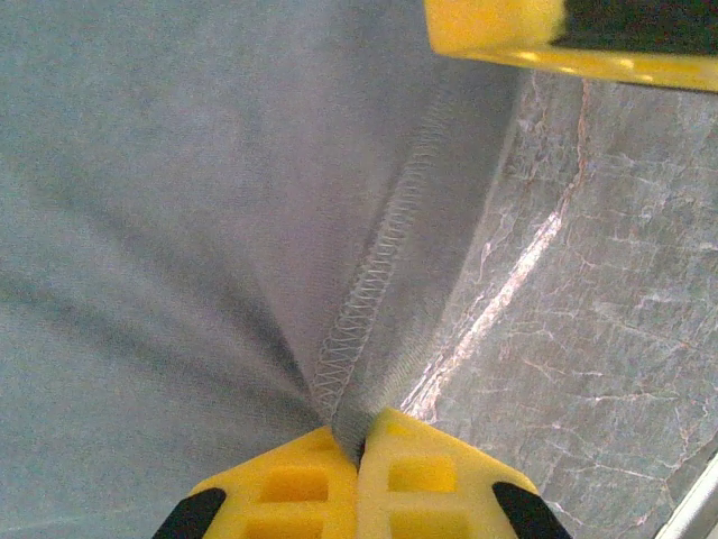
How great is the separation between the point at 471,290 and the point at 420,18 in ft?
0.290

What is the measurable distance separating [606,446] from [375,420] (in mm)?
124

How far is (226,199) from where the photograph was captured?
13.8 cm

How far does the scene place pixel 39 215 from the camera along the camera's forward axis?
131 mm

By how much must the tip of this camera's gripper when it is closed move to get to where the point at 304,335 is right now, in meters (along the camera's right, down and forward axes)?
(-0.017, -0.014, 0.051)

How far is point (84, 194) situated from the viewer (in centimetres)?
13.3

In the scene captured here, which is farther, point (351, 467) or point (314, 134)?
point (314, 134)

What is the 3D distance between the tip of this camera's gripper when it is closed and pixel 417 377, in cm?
6.2

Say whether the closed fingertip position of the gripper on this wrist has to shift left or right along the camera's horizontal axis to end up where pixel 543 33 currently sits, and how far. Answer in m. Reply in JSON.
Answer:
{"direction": "right", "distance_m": 0.020}

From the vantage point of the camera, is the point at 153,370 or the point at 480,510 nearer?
the point at 480,510

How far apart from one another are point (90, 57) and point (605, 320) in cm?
18.9

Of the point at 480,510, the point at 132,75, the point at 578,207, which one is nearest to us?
the point at 480,510

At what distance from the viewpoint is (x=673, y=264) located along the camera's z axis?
15.8cm

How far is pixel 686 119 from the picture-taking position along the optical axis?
0.152 m

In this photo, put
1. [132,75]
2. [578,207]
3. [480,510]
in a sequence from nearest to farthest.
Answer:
[480,510] → [132,75] → [578,207]

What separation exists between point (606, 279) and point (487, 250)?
46 millimetres

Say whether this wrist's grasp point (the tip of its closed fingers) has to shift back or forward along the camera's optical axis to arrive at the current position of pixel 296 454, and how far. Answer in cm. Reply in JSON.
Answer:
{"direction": "back", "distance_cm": 2.0}

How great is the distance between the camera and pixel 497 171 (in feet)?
0.480

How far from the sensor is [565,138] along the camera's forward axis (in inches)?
5.82

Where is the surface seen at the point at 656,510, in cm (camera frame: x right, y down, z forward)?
(11.7, 9.3, 16.9)

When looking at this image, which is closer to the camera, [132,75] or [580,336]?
[132,75]

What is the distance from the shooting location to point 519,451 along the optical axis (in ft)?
0.522

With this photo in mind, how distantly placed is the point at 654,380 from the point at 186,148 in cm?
18.3

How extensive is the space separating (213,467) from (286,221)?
8.7 centimetres

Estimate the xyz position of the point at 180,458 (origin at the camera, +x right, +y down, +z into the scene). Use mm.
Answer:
(-58, 63, 146)

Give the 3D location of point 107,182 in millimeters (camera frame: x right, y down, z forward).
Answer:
(-75, -27, 133)

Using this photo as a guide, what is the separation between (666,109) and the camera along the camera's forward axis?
0.496 ft
